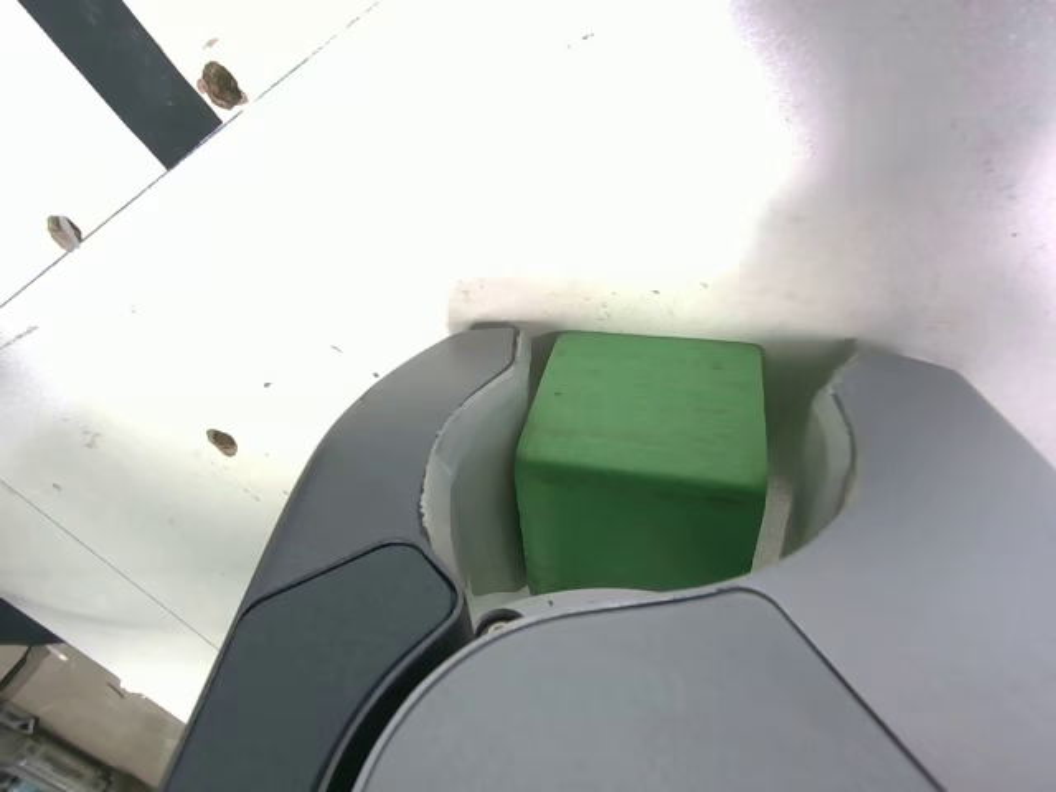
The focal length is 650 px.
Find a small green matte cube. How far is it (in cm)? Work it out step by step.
Position in the image: (639, 462)
Edge pixels: (515, 464), (765, 458)
Span in the image = √((765 - 515)² + (464 - 458)²) = 250 px
True span ≈ 4.0 cm
Depth = focal length × true span / span in the image = 650 × 4.0 / 250 = 10.4 cm
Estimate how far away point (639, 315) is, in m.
0.13
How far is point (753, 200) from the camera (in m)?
0.11
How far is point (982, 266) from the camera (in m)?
0.11
